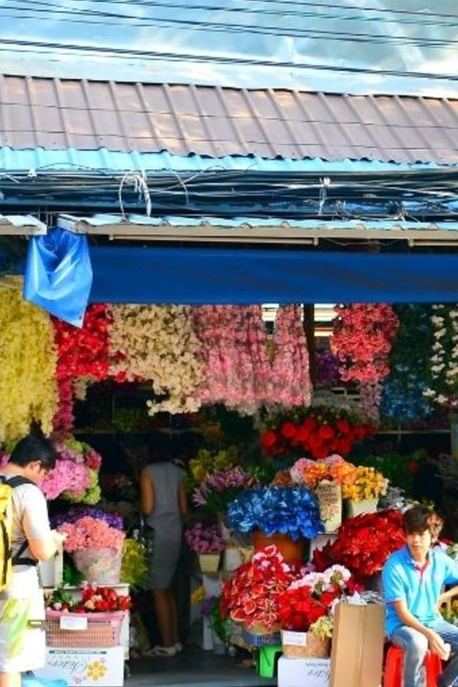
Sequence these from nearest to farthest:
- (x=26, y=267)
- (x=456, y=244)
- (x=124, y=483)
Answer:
(x=26, y=267), (x=456, y=244), (x=124, y=483)

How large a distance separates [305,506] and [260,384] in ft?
3.20

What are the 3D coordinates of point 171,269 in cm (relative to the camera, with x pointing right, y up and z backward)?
(-36, 47, -889)

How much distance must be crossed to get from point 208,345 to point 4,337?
57.3 inches

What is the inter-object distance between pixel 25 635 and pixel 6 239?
2.48 m

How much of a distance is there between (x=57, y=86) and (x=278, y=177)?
4.07 metres

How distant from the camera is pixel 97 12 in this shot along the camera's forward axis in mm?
12486

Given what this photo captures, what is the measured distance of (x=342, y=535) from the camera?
972 centimetres

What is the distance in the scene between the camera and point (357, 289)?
909 cm

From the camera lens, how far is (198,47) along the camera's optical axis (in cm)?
1266

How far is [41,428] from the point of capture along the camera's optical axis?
9377 mm

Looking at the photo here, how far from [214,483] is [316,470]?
1.01 metres

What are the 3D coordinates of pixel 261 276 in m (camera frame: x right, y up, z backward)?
(0.21, 0.43, -8.97)

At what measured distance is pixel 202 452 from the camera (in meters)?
11.1

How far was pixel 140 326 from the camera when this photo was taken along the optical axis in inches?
372

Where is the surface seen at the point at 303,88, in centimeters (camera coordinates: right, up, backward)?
(68, 230, -1263)

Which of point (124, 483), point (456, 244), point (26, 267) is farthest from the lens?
point (124, 483)

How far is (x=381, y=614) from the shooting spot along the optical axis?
8.82 meters

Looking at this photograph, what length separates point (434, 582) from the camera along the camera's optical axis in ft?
28.8

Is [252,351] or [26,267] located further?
[252,351]

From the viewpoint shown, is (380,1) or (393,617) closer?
(393,617)

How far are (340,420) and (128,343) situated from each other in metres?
1.97

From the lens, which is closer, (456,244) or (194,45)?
(456,244)
